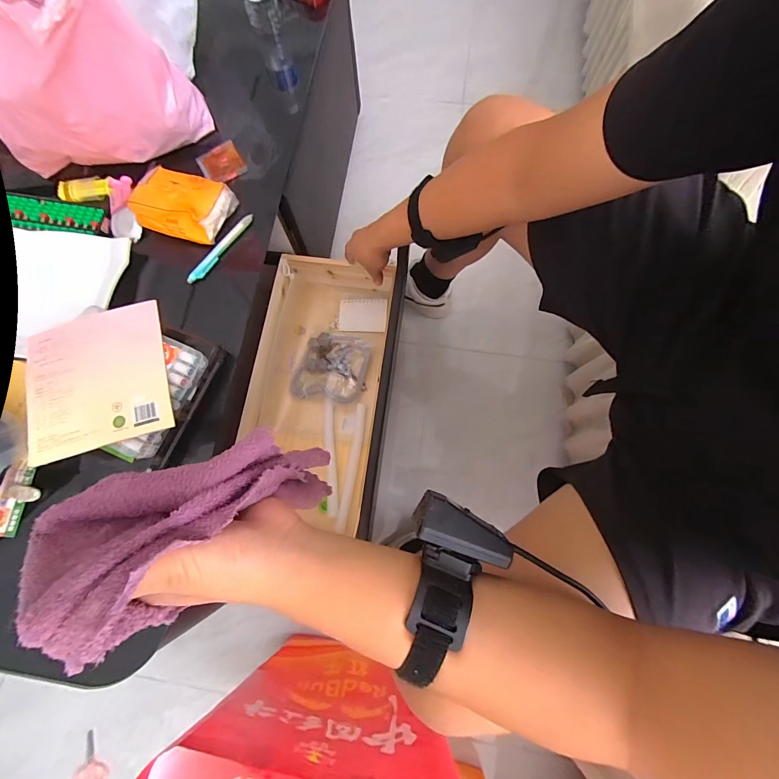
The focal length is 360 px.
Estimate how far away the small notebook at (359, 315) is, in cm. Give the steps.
Endpoints: (338, 315), (387, 315)
Physical span: about 10.6 cm
Apparent span = 387 - 338 = 49 px
Distance from the camera = focal length * physical span / apparent span = 360 * 10.6 / 49 = 77.9 cm
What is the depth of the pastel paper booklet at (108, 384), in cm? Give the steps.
Endpoints: (25, 396), (165, 370)
Physical span: about 17.3 cm
Apparent span = sqrt((165 - 25)^2 + (396 - 370)^2) = 142 px
Distance from the camera = focal length * physical span / apparent span = 360 * 17.3 / 142 = 43.9 cm
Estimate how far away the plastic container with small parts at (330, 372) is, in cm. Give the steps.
Endpoints: (293, 371), (367, 371)
Physical span: about 15.0 cm
Apparent span = 367 - 293 = 74 px
Distance from the camera = focal length * physical span / apparent span = 360 * 15.0 / 74 = 73.0 cm
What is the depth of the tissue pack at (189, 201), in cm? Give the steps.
Endpoints: (132, 189), (228, 217)
Physical span: about 14.9 cm
Apparent span = sqrt((228 - 132)^2 + (217 - 189)^2) = 100 px
Distance from the camera = focal length * physical span / apparent span = 360 * 14.9 / 100 = 53.6 cm
